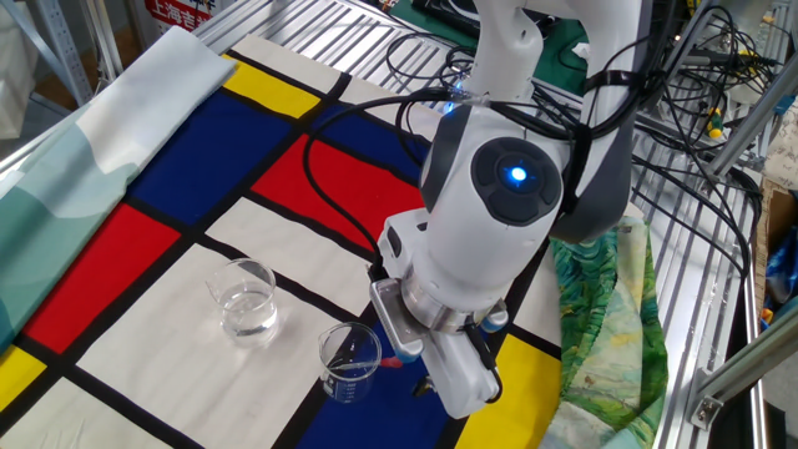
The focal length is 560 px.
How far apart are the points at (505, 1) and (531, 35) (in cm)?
9.5
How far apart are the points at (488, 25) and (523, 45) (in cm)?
6.9
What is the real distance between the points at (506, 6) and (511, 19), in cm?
3.0
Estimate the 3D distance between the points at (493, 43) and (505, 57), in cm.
3.3
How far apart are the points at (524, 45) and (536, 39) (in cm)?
3.3
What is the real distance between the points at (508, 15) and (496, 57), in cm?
7.9
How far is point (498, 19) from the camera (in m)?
0.92
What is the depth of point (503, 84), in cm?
100.7
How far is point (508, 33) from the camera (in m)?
0.93
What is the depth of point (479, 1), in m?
0.91
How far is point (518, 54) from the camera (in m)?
0.96
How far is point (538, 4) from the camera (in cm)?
88.4
